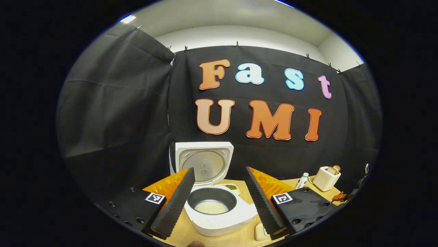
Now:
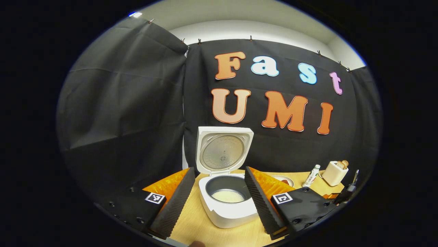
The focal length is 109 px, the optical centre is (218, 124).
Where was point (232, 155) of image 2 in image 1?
[212, 169]
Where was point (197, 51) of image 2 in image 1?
[183, 59]
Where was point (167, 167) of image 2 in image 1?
[154, 177]
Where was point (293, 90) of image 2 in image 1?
[278, 97]
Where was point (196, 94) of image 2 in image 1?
[180, 105]
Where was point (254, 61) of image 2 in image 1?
[238, 69]
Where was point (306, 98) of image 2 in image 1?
[292, 105]
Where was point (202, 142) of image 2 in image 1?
[180, 158]
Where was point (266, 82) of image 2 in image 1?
[250, 90]
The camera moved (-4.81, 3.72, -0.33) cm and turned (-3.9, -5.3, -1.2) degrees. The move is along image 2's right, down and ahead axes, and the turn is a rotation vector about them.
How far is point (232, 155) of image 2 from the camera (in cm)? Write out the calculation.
Match in image 1: (212, 169)
Lens distortion: too large to triangulate
Depth ≈ 45.5 cm
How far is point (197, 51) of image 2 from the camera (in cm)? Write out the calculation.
Match in image 1: (183, 59)
Lens distortion: too large to triangulate
Depth ≈ 88.4 cm
